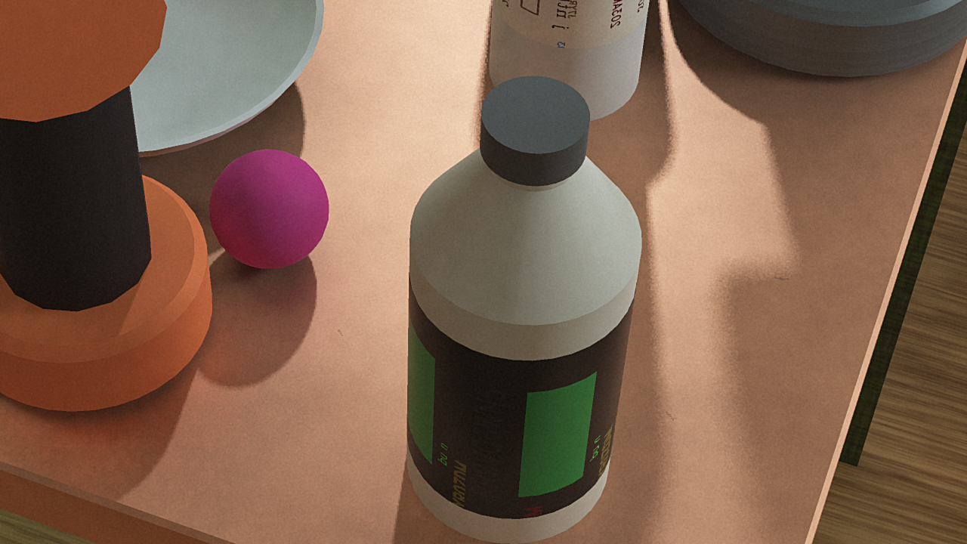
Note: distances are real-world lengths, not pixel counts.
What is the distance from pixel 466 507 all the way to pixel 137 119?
0.222 metres

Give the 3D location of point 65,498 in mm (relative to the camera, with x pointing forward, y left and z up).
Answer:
(665, 139, -75)

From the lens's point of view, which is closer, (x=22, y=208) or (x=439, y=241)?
(x=439, y=241)

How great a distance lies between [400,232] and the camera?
0.738 m

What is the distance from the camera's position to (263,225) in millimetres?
694

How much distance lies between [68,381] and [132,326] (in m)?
0.028

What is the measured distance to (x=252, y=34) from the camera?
0.793 m

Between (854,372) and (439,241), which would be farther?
(854,372)

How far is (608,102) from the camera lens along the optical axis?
776mm

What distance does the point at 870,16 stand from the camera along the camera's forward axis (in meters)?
0.774

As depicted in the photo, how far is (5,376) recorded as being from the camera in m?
0.669

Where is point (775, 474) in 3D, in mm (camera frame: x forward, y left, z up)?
(675, -99, -68)

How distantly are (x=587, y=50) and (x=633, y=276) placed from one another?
0.188 metres

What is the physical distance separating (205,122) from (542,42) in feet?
0.433

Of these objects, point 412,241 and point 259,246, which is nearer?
point 412,241

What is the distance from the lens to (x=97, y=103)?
583 millimetres

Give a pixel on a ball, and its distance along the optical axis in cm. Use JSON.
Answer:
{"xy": [269, 208], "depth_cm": 69.3}

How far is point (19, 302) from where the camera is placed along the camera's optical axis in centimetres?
66.6
